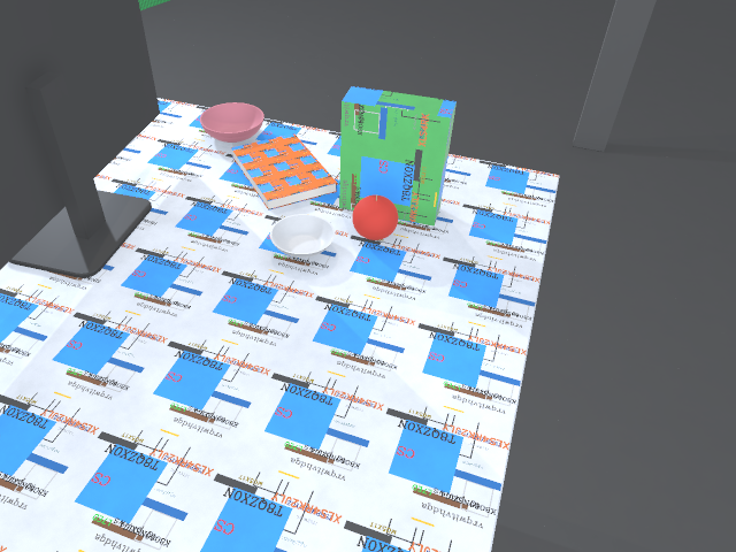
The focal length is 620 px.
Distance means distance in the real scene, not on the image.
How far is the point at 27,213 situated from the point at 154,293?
22.2 cm

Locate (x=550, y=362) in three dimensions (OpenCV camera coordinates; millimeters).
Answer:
(494, 236, 1721)

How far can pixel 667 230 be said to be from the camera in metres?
2.195

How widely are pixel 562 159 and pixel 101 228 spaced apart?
6.422 feet

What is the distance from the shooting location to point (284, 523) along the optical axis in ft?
2.265

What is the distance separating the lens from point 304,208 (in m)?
1.134

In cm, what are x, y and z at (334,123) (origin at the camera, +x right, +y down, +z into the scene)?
(-14.7, -65.6, 266.5)

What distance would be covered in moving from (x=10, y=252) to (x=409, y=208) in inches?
25.32

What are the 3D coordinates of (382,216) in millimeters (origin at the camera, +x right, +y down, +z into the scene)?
(23, -98, 1026)

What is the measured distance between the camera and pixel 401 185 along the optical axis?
1074mm

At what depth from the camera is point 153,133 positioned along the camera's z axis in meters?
1.312

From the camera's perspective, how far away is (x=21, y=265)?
97.9 cm

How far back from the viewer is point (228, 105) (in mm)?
1340

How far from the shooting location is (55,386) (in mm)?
809

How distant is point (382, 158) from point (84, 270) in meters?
0.521

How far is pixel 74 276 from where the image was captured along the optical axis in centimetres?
96.6
